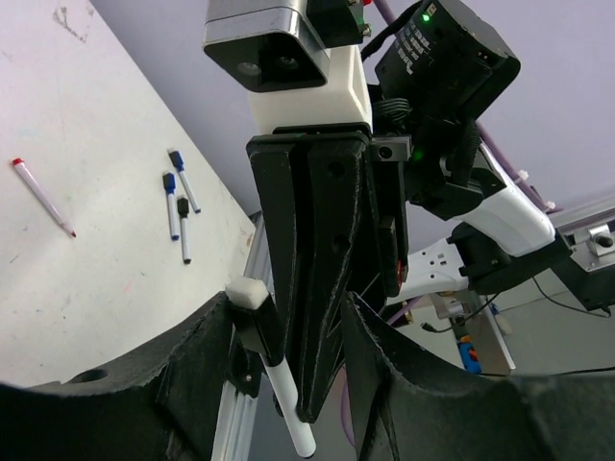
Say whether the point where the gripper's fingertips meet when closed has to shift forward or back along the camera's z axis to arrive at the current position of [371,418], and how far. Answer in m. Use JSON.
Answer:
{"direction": "back", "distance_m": 0.058}

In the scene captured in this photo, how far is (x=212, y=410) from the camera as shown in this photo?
4.29 inches

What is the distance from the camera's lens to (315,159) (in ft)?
0.535

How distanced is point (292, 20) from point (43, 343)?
13.21 inches

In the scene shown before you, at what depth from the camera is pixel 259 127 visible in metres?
0.189

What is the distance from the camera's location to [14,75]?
15.33 inches

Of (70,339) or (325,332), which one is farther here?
(70,339)

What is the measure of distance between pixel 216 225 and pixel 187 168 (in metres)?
0.106

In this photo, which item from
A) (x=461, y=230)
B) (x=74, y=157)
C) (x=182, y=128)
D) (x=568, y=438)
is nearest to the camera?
(x=568, y=438)

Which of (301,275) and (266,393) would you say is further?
(266,393)

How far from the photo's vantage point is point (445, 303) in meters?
0.943

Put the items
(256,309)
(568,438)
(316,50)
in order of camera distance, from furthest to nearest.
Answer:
(316,50) > (256,309) > (568,438)

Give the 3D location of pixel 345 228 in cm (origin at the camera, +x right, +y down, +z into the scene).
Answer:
(1.4, -0.2, 16.6)

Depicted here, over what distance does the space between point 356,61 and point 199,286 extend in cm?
44.3

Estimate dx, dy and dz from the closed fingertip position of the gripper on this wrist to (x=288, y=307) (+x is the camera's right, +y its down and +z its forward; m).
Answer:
(-0.003, 0.009, 0.022)

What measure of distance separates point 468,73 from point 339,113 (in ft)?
0.333

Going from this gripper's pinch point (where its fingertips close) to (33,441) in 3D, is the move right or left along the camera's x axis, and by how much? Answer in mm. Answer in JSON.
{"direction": "left", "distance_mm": 22}

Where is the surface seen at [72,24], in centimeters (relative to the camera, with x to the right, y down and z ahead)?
(-32.4, -28.1, 49.8)

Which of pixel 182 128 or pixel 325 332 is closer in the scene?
pixel 325 332

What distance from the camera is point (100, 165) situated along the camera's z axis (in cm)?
45.1

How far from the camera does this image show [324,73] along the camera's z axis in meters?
0.159

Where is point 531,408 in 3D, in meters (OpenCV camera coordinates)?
(0.021, 0.017, 0.036)

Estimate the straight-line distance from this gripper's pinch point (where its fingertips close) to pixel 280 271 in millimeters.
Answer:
28

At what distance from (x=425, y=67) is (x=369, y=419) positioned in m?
0.203

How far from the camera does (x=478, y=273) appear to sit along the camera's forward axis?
0.465 m

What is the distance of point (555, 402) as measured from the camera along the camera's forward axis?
0.033 meters

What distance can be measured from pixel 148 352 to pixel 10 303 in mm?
306
